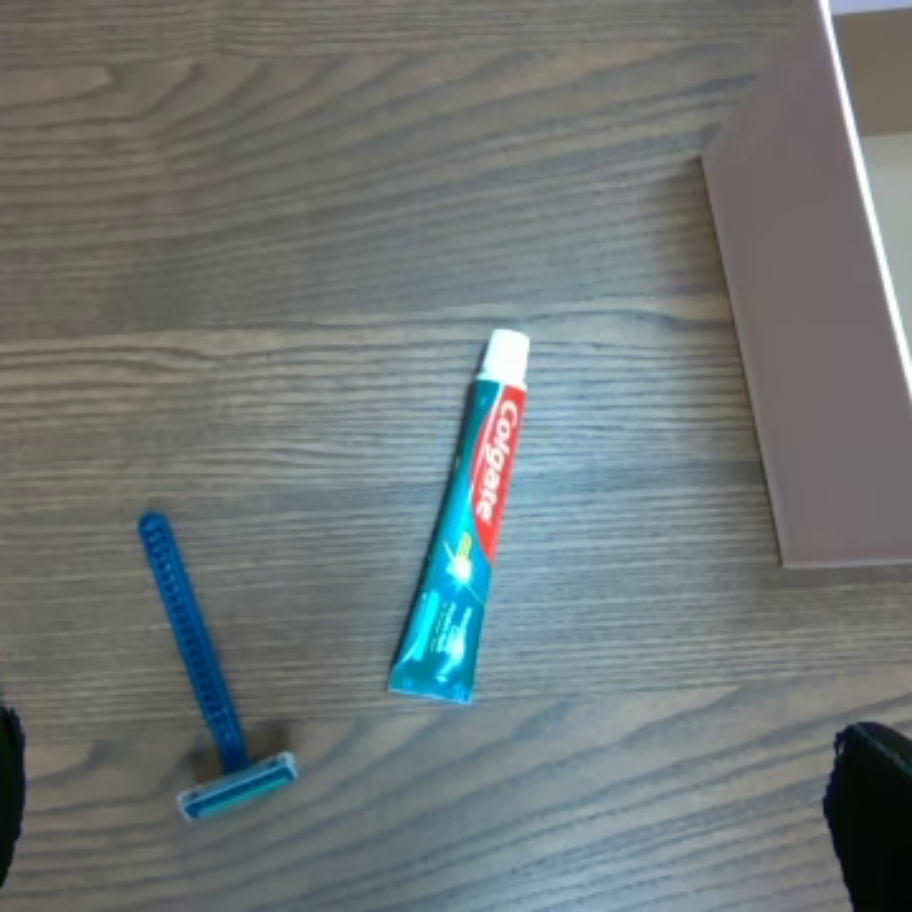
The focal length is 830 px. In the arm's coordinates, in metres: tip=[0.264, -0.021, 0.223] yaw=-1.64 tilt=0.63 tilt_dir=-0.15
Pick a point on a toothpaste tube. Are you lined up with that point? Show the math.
Toothpaste tube: at (437, 659)
Going straight down, the gripper lands at: (394, 643)
Error right in the image ≈ 0.016 m
Error up in the image ≈ -0.005 m
Image right, in the arm's axes = (cos(yaw), sin(yaw)) = (cos(-1.64), sin(-1.64)) = (-0.069, -0.998)
Image up, in the arm's axes = (-sin(yaw), cos(yaw)) = (0.998, -0.069)
Move = error right · image right + error up · image up = 0.016 · (-0.069, -0.998) + (-0.005) · (0.998, -0.069) = (-0.006, -0.016) m
Target = tip + move = (0.264, -0.021) + (-0.006, -0.016) = (0.258, -0.037) m
Distance to move = √((-0.006)² + (-0.016)²) = 0.017 m
Lined up (within 0.02 m)? 0.017 < 0.02, so yes
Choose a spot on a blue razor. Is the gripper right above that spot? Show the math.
Blue razor: at (252, 781)
Going straight down, the gripper lands at: (394, 643)
Error right in the image ≈ -0.052 m
Error up in the image ≈ -0.049 m
Image right, in the arm's axes = (cos(yaw), sin(yaw)) = (cos(-1.64), sin(-1.64)) = (-0.069, -0.998)
Image up, in the arm's axes = (-sin(yaw), cos(yaw)) = (0.998, -0.069)
Move = error right · image right + error up · image up = -0.052 · (-0.069, -0.998) + (-0.049) · (0.998, -0.069) = (-0.045, 0.055) m
Target = tip + move = (0.264, -0.021) + (-0.045, 0.055) = (0.219, 0.034) m
Distance to move = √((-0.045)² + 0.055²) = 0.071 m
Lined up (within 0.02 m)? 0.071 ≥ 0.02, so no
